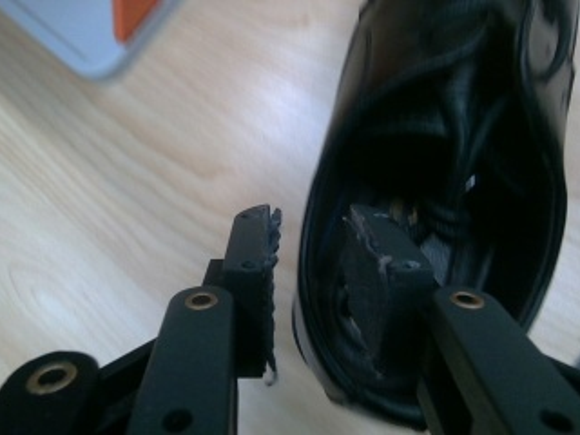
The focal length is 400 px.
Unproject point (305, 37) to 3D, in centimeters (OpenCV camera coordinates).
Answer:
(0.9, -10.3, 22.5)

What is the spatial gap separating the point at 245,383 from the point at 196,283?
0.060 m

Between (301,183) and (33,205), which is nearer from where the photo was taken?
(301,183)

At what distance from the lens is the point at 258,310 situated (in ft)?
0.259

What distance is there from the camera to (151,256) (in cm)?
22.4

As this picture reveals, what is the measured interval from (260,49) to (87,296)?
6.92 inches

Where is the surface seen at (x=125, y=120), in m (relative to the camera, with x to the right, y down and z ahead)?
(-0.099, -0.059, 0.235)

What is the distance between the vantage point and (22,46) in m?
0.250

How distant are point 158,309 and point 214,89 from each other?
0.130 metres

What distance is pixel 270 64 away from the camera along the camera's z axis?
226 millimetres

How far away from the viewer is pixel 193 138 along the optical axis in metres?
0.228

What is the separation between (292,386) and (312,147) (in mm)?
128

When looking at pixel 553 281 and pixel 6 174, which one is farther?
pixel 6 174

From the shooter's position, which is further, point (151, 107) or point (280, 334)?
point (151, 107)

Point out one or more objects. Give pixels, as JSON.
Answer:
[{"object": "collar wall", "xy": [312, 272]}]

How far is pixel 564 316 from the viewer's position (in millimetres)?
191

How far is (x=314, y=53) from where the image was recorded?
0.223 m

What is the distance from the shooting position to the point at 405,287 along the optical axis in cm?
7.6
